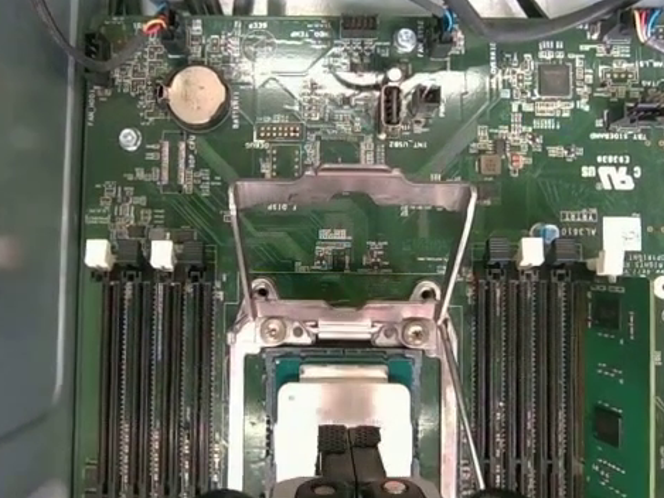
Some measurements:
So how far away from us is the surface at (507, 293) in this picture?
roughly 18.8 cm
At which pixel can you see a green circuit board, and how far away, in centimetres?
(293, 85), 19.2 cm
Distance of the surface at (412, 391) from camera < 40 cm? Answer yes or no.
yes
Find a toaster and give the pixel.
I can't see the toaster here.
